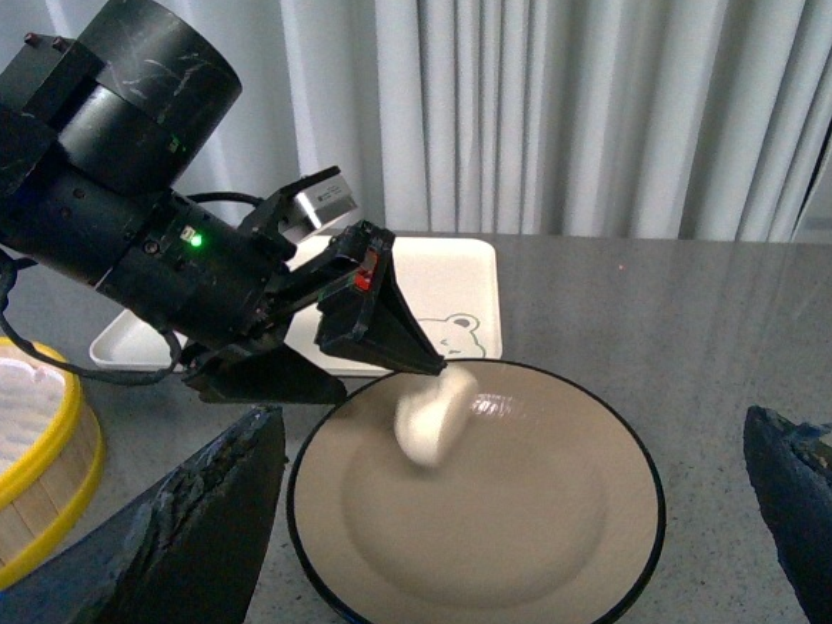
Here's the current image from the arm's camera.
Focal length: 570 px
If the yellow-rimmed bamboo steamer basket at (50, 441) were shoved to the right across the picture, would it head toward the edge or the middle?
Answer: The middle.
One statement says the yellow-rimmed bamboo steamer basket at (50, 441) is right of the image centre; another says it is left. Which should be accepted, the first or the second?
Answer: The second.
